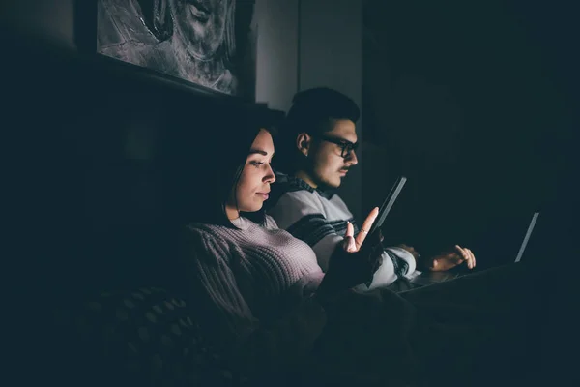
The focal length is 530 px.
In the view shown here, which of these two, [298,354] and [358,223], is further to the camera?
[358,223]

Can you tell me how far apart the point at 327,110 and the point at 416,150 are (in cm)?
113

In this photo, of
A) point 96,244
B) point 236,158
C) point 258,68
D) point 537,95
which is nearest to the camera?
point 96,244

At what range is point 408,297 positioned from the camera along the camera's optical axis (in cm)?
127

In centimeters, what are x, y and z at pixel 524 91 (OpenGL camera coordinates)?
(117, 51, -265)

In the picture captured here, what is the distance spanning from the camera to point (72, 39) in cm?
110

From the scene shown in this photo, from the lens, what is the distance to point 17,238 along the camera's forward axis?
2.89ft

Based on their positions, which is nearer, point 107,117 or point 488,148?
point 107,117

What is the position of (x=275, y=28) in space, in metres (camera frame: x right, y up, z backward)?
(-0.06, 0.69, -2.23)

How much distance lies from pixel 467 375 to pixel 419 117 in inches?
73.8

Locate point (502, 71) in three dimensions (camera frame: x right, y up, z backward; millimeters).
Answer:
(1072, 618, -2680)

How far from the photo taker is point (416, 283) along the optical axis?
1.75 meters

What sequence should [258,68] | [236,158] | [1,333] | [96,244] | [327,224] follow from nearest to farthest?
[1,333] → [96,244] → [236,158] → [327,224] → [258,68]

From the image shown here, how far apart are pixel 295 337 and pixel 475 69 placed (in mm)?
2107

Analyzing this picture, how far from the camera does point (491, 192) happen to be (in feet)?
8.85

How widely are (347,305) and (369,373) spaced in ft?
0.48

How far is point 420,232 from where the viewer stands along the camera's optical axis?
9.16 ft

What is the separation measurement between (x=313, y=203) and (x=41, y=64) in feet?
3.07

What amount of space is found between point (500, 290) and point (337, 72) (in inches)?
63.9

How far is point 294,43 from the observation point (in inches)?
95.8

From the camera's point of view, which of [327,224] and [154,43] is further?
[327,224]

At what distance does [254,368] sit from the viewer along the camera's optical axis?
3.43 feet

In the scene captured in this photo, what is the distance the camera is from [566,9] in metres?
2.62
